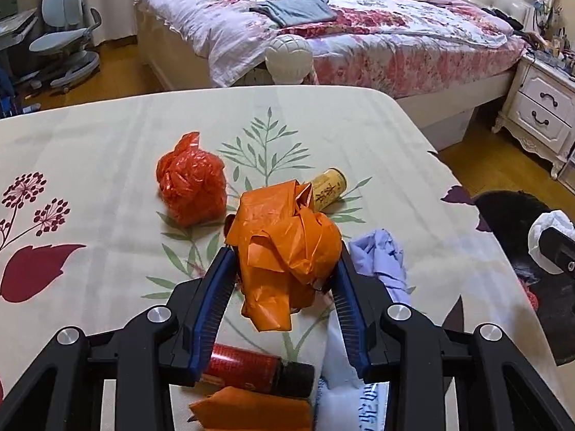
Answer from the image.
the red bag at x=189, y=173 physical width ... 47 mm
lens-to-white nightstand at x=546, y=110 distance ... 1255 mm
